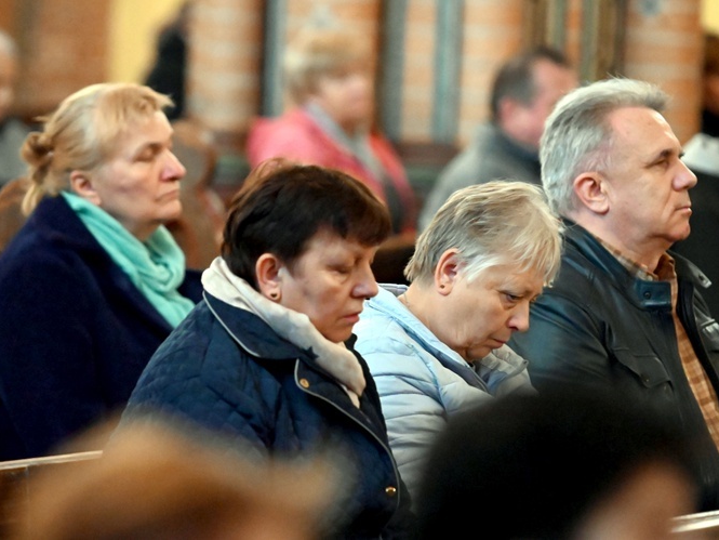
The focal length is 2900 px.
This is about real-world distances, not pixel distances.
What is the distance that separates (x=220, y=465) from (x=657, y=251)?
13.6 feet

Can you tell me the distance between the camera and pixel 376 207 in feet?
15.7

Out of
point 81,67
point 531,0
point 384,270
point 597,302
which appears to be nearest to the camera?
point 597,302

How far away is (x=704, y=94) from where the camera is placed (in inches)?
506

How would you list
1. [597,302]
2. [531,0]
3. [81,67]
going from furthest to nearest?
[81,67] → [531,0] → [597,302]

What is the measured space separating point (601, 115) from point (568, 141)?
97 millimetres

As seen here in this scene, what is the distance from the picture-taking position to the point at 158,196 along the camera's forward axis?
22.8 feet

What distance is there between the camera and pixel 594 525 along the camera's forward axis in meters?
2.34

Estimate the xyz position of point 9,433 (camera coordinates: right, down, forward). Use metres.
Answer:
(-0.77, 0.36, 6.37)

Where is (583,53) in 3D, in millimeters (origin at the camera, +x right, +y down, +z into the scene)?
(956, -923, 12401)

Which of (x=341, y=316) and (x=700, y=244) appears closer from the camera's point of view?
(x=341, y=316)

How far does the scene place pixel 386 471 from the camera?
4.70 m

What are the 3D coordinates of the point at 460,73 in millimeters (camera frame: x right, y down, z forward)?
(431, -844, 12454)

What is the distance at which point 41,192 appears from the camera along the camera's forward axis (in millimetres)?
6955

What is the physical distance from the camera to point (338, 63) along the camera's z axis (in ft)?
34.7

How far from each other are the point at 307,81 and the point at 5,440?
4.44 meters

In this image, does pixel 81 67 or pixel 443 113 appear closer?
pixel 443 113

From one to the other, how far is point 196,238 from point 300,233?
3741 millimetres

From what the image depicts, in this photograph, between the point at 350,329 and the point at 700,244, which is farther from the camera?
the point at 700,244

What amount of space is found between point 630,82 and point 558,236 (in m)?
1.05

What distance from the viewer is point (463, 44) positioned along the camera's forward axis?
1239cm

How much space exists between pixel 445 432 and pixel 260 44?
10.0 m

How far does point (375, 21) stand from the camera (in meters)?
12.2
